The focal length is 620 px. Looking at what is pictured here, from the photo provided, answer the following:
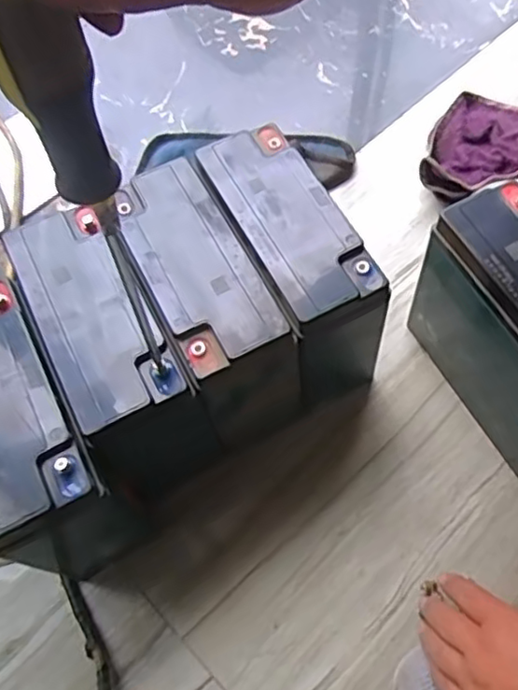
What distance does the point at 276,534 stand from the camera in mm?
521

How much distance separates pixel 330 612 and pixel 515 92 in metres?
0.615

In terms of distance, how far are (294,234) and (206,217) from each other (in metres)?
0.065

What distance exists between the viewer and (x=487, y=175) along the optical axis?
63.3cm

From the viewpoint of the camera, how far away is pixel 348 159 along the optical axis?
0.678m

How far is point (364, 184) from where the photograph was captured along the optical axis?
2.191ft

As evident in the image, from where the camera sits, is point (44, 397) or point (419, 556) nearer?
point (44, 397)

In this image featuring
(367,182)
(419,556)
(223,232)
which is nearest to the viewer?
(223,232)

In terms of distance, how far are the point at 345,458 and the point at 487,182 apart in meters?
0.327

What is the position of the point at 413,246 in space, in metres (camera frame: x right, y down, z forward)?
(0.160, -0.102, 0.633)

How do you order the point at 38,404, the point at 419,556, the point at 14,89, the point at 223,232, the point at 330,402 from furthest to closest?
the point at 330,402, the point at 419,556, the point at 223,232, the point at 38,404, the point at 14,89

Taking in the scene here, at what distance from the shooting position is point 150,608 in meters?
0.501

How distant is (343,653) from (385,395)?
0.216m

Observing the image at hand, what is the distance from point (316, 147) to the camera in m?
0.693

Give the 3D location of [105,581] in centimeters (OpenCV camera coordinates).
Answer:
(-12.3, 19.1, 51.3)

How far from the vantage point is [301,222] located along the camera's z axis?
1.472ft

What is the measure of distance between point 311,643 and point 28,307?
0.326 meters

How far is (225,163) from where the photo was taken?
0.478 m

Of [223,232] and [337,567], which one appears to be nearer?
[223,232]

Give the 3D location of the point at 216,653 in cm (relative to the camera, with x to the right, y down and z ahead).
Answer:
(-3.2, 23.8, 48.4)

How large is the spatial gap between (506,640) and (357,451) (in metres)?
0.206

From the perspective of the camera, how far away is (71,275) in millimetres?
445
